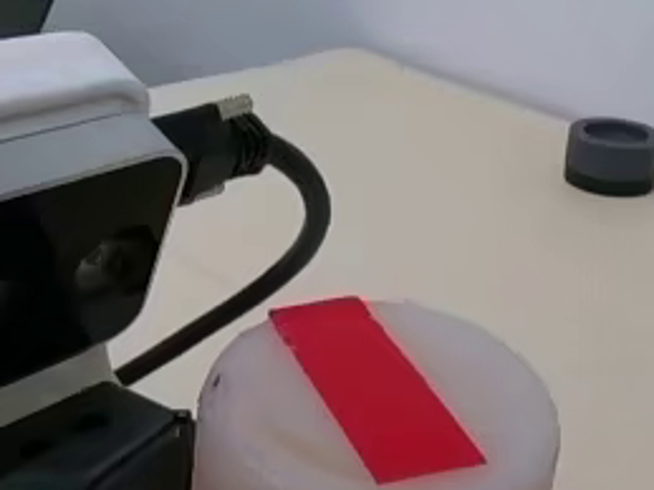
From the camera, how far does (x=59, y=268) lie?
5.54 inches

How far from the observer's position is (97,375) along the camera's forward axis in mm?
164

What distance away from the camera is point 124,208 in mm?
142

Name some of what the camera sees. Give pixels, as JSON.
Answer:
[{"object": "white cap", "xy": [382, 460]}]

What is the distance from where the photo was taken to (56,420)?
0.513 feet

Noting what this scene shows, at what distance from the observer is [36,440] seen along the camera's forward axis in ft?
0.507

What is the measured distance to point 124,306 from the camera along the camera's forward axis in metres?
0.151

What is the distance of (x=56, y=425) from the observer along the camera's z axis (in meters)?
0.156

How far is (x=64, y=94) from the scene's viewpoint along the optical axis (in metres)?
0.141
